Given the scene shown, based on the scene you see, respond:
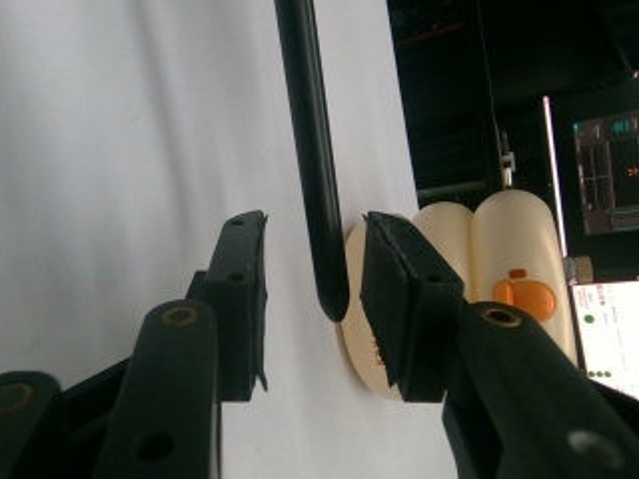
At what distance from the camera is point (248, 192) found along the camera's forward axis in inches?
6.24

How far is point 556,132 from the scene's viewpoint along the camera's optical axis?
1.529 metres

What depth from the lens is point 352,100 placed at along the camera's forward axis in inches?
11.21

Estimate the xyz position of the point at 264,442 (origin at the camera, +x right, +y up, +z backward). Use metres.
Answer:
(-0.019, -0.070, -0.149)

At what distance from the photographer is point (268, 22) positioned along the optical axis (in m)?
0.186

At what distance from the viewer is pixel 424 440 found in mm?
349

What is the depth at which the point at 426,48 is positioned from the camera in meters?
1.835

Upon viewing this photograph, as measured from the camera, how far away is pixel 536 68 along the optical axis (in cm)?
155.2

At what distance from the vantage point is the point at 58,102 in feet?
0.300

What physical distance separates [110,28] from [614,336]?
169.1cm

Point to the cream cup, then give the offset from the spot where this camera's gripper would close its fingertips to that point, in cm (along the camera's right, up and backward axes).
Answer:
(480,262), offset (6.9, -0.3, -7.7)

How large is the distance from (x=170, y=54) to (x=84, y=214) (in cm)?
6.0

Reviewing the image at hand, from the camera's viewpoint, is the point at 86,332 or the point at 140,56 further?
the point at 140,56

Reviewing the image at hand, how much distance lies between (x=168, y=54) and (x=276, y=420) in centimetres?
12.9

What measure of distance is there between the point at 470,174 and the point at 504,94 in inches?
11.85

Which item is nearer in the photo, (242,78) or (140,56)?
(140,56)

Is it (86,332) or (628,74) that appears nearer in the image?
(86,332)

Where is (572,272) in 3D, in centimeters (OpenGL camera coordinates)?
(71.2, -9.3, -129.4)
